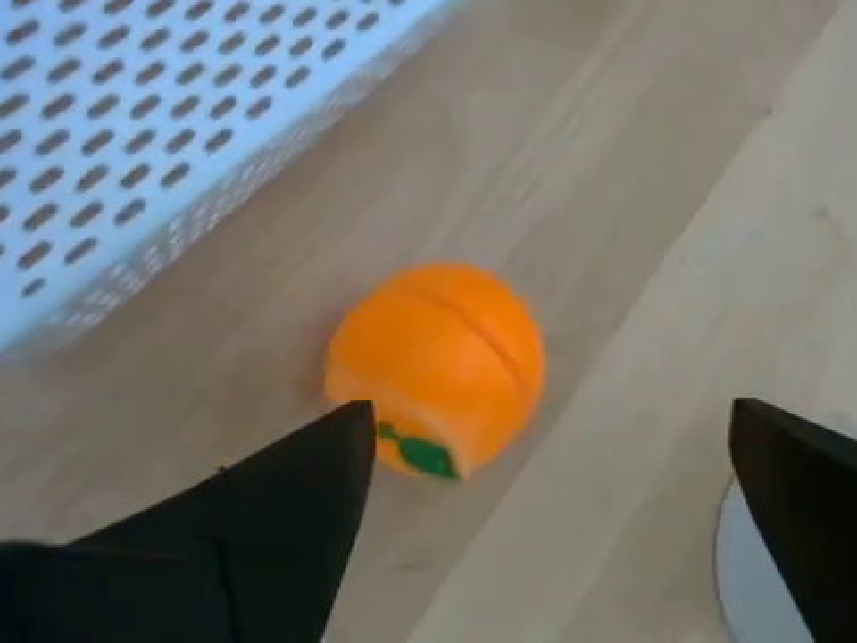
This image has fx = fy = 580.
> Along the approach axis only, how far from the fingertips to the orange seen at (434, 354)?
2.5 centimetres
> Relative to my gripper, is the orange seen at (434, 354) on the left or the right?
Left
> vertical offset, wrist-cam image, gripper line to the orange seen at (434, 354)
Up 0.3 centimetres
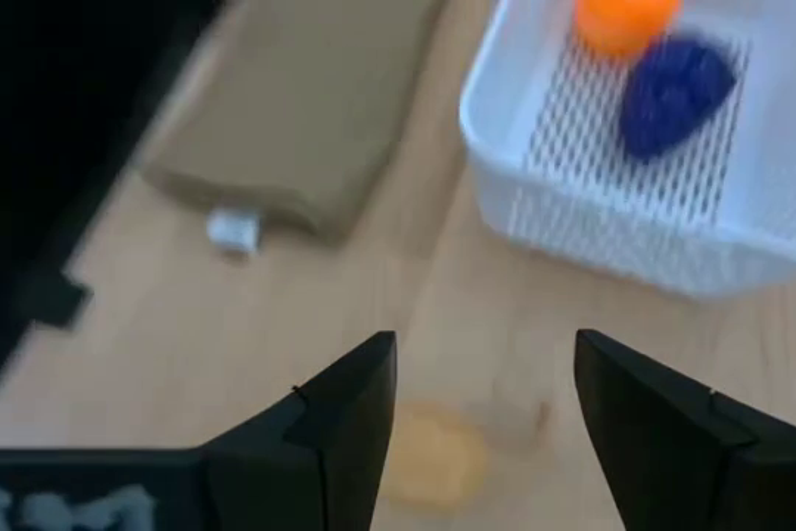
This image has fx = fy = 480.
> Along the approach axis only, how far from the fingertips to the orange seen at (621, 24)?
17.8 centimetres
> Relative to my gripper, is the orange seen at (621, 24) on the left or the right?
Right
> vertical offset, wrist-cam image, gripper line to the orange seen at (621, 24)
Up 8.8 centimetres
